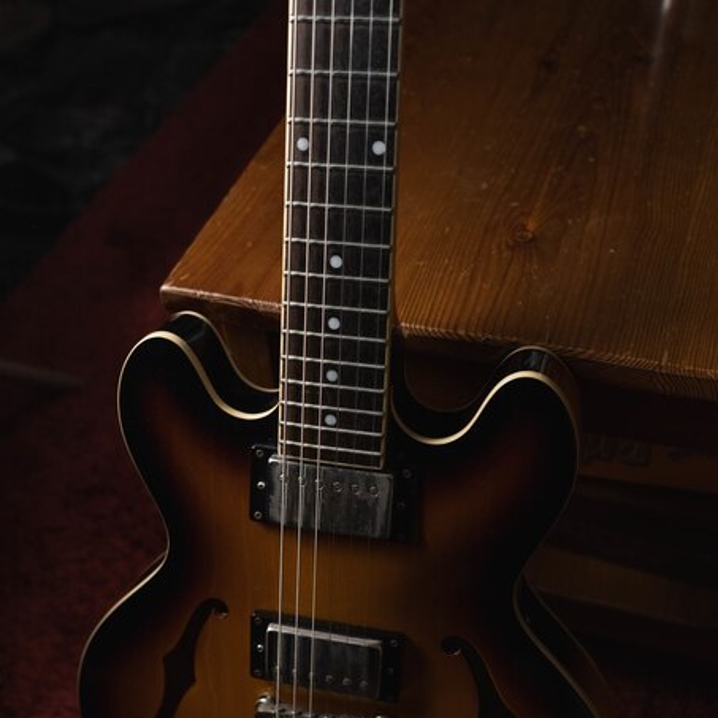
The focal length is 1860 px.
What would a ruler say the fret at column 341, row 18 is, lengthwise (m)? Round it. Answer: Roughly 0.05 m.
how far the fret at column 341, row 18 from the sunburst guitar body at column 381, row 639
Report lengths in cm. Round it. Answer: About 33 cm, straight-line.
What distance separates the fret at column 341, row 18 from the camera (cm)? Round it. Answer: Maybe 89 cm.
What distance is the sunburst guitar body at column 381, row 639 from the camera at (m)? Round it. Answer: The sunburst guitar body at column 381, row 639 sits about 1.00 m away.
